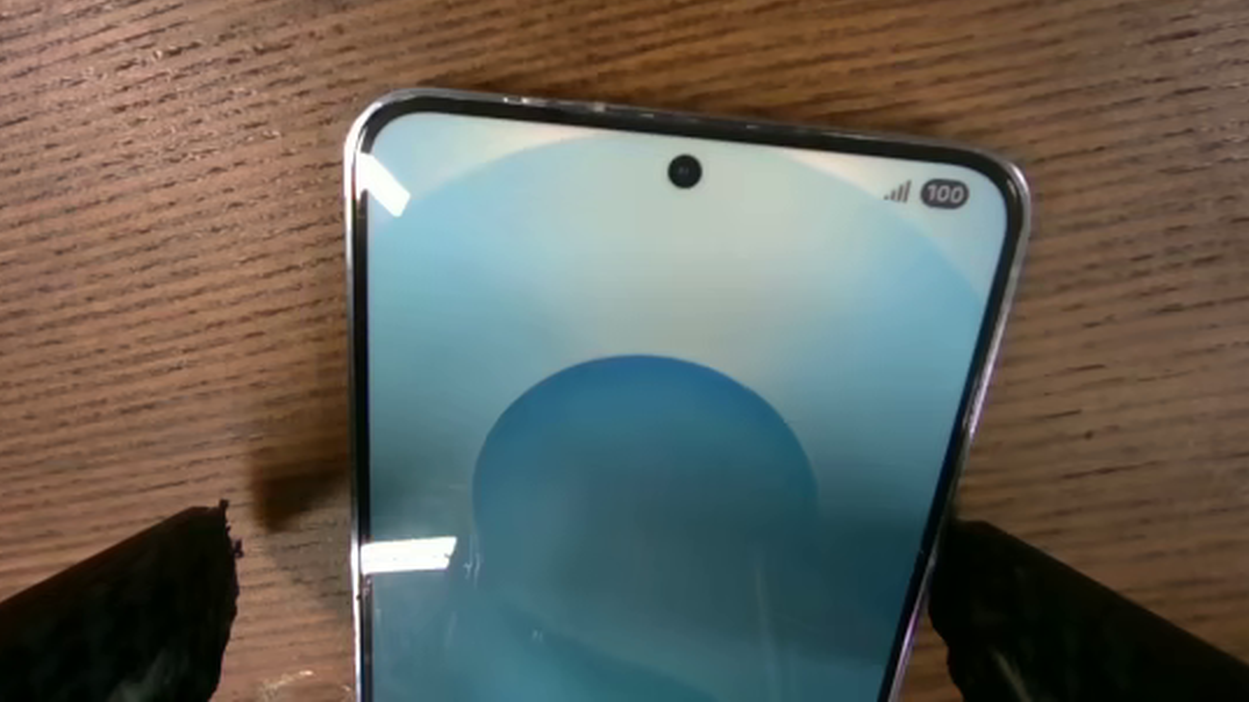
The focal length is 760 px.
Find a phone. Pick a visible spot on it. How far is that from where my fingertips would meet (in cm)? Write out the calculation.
Where the fingertips would meet: pixel (591, 553), depth ≈ 9.5 cm
Phone: pixel (677, 298), depth ≈ 8.6 cm
Ahead = object depth − fingertip depth = 8.6 − 9.5 = -0.9 cm
Right of the fingertips ≈ 1.0 cm
Down from the fingertips ≈ -3.2 cm
Straight-line distance = √(ahead² + right² + down²) = √((-0.9)² + 1.0² + (-3.2)²) = 3.5 cm
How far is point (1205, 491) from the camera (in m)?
0.095
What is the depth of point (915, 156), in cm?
8.1
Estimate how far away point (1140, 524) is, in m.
0.097
